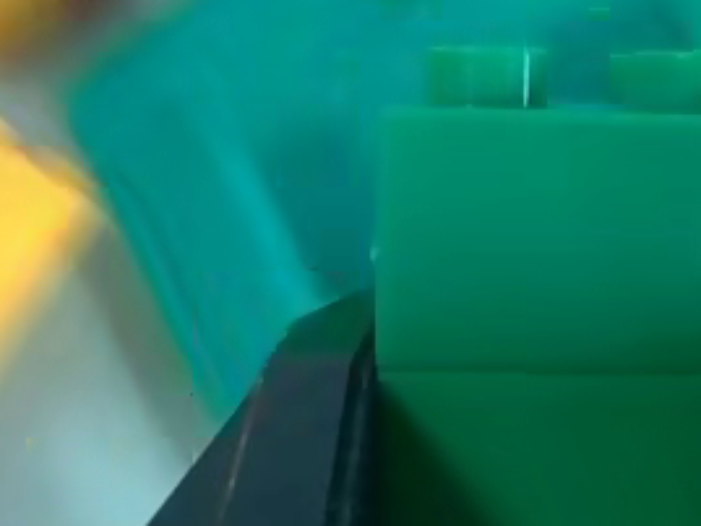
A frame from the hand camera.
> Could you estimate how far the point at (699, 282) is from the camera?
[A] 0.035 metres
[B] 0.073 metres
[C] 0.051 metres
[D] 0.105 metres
[B] 0.073 metres
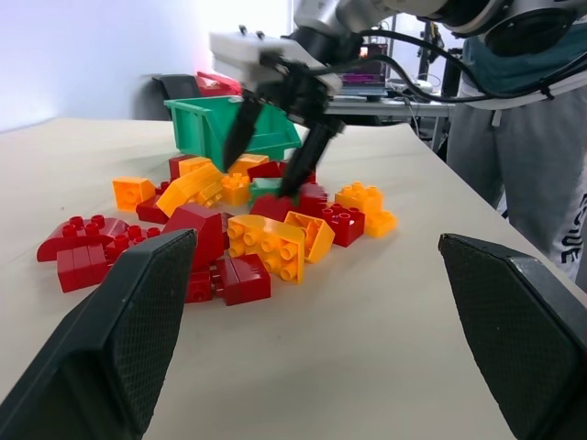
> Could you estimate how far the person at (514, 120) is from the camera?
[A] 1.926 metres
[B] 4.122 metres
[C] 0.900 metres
[C] 0.900 metres
